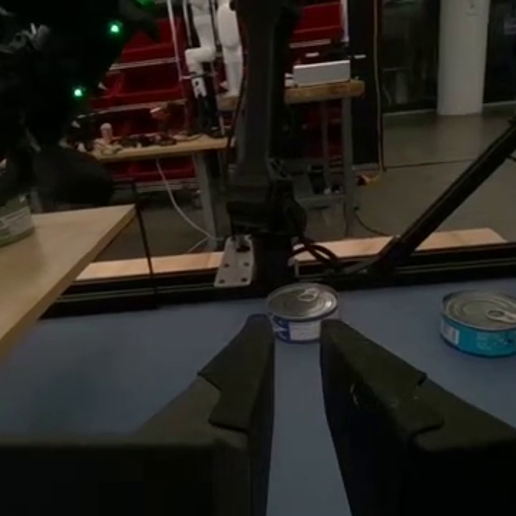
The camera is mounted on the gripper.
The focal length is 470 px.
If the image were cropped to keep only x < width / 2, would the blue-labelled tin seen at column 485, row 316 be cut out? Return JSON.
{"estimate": "yes"}

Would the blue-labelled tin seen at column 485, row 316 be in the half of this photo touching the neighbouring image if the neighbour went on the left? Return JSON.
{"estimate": "no"}

